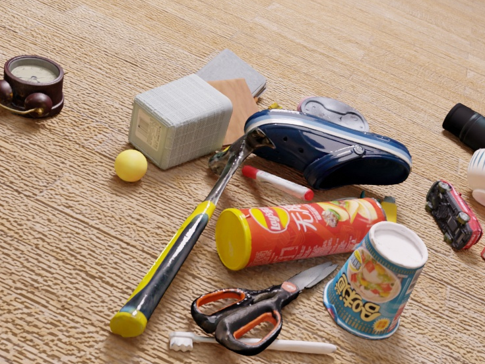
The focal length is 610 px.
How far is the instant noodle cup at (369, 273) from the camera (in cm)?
69.3
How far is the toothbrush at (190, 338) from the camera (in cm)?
61.8
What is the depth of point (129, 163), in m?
0.742
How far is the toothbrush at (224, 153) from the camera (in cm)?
90.3
